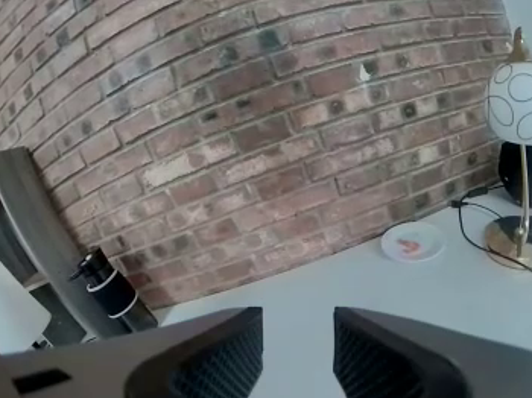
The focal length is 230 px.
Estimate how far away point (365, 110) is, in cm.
48.2
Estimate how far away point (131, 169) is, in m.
0.46
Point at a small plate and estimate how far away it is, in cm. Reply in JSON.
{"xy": [415, 243], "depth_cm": 50.3}
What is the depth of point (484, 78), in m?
0.49
